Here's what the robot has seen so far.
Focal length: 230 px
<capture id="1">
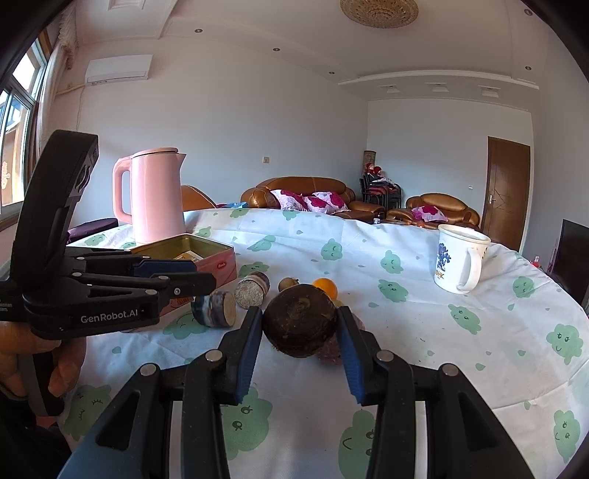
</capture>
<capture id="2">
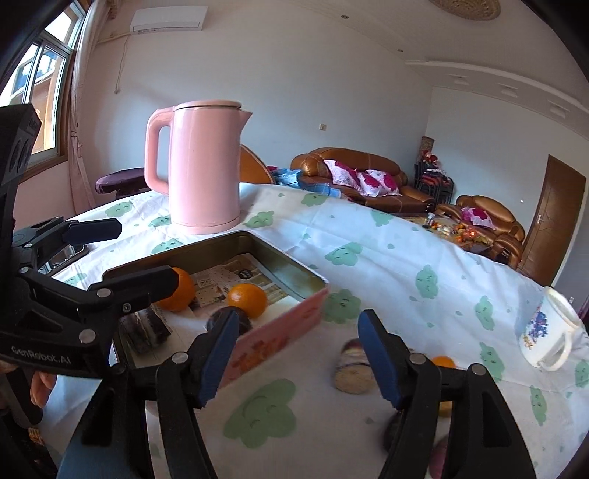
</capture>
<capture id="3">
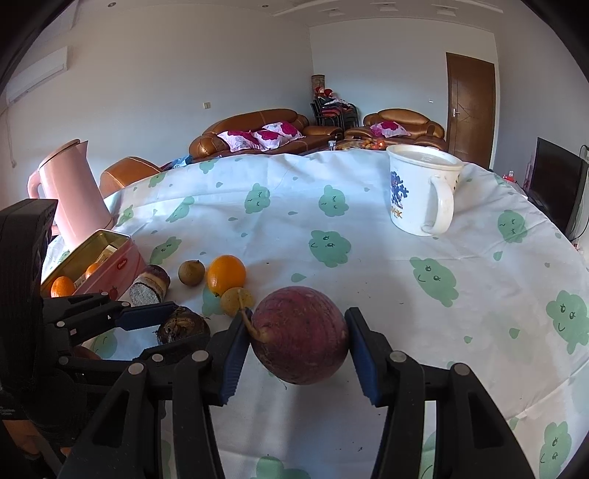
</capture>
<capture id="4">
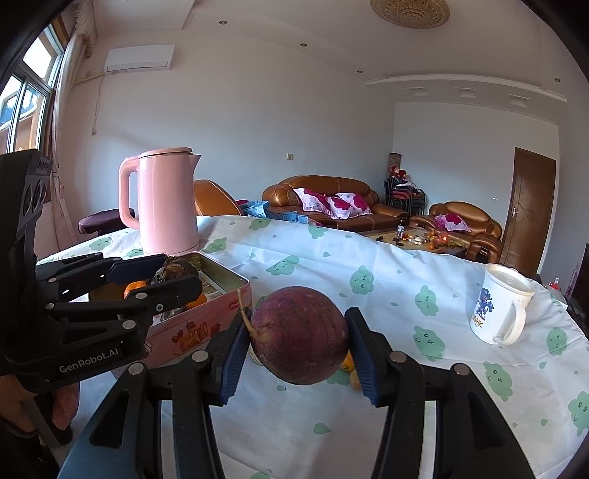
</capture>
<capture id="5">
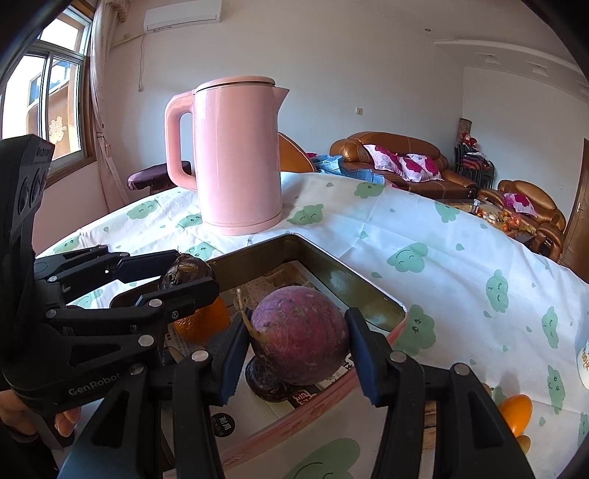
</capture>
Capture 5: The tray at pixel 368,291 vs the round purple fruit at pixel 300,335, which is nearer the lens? the round purple fruit
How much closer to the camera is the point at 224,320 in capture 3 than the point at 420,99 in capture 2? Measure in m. 2.91 m
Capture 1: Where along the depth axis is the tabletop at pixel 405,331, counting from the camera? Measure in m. 0.22 m
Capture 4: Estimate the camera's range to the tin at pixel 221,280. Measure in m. 0.32 m
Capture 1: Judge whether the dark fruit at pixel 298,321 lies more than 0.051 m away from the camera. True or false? true
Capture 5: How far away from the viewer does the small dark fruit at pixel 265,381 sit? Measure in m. 0.12 m
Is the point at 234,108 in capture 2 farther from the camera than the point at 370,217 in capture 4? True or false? false
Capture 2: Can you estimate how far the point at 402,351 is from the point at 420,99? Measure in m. 4.81 m
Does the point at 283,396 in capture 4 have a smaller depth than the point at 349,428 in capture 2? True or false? false
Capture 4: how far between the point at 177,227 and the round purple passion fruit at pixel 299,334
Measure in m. 0.42 m
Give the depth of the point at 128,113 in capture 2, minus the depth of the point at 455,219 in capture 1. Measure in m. -1.38 m
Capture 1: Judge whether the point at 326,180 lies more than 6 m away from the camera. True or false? false
